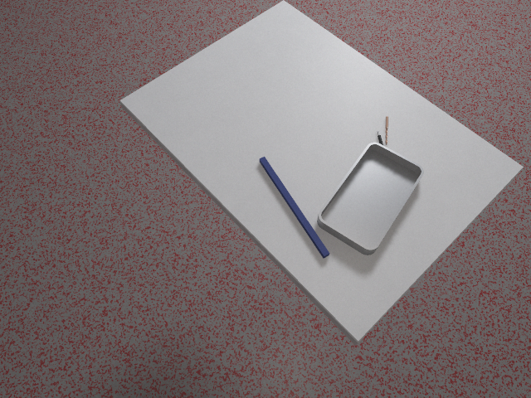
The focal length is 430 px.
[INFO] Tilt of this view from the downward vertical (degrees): 29
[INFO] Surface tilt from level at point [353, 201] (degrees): 0
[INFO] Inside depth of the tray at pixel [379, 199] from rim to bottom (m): 0.022
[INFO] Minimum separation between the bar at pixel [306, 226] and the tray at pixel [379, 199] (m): 0.017
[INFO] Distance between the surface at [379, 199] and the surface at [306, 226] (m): 0.171
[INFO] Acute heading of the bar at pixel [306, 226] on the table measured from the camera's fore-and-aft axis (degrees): 29
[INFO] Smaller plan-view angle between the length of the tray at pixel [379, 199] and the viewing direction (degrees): 35
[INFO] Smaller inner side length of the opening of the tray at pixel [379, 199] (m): 0.122
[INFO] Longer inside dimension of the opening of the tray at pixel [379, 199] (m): 0.226
